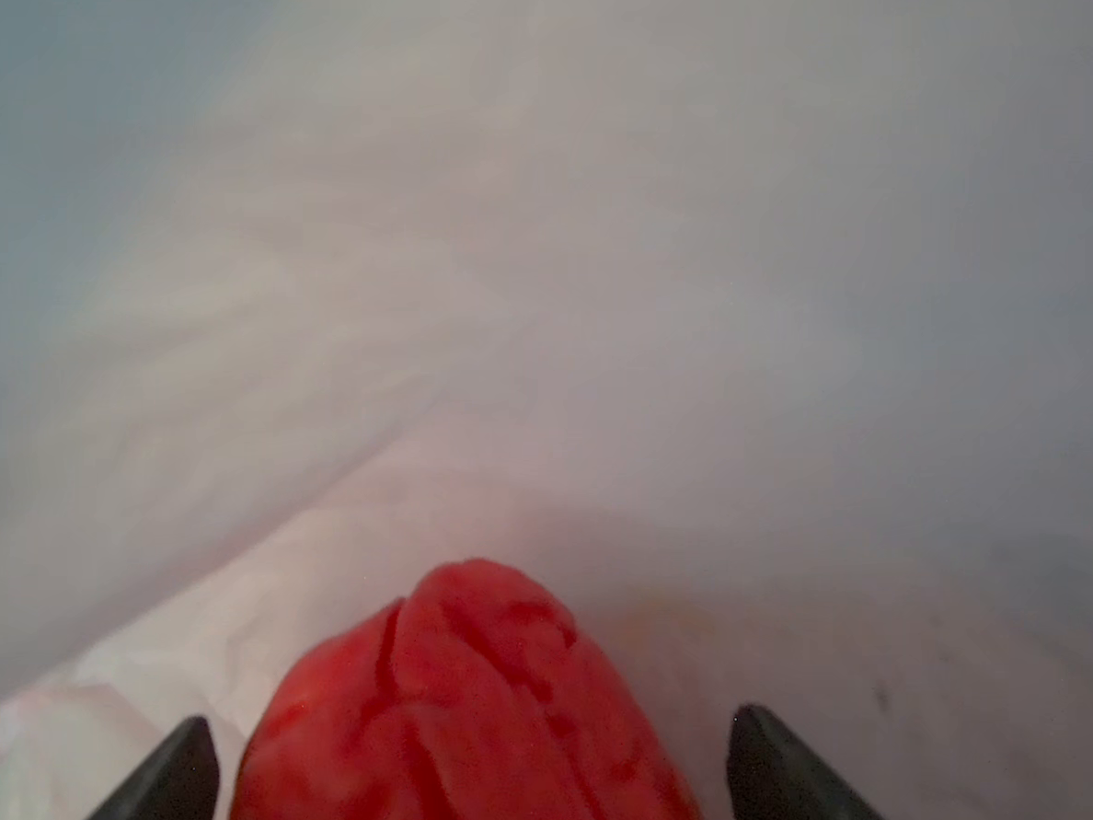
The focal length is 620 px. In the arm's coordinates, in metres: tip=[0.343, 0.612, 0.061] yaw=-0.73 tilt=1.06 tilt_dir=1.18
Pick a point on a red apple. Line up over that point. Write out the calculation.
Red apple: pixel (476, 796)
Where the gripper would land: (457, 743)
Gap right in the picture ≈ 0.011 m
Gap up in the picture ≈ -0.006 m
Picture right, in the arm's axes = (cos(yaw), sin(yaw)) = (cos(-0.73), sin(-0.73)) = (0.745, -0.667)
Picture up, in the arm's axes = (-sin(yaw), cos(yaw)) = (0.667, 0.745)
Move = gap right · picture right + gap up · picture up = 0.011 · (0.745, -0.667) + (-0.006) · (0.667, 0.745) = (0.004, -0.012) m
Goal = tip + move = (0.343, 0.612) + (0.004, -0.012) = (0.347, 0.600) m
Distance to move = √(0.004² + (-0.012)²) = 0.013 m
Lined up already (within 0.02 m)? 0.013 < 0.02, so yes
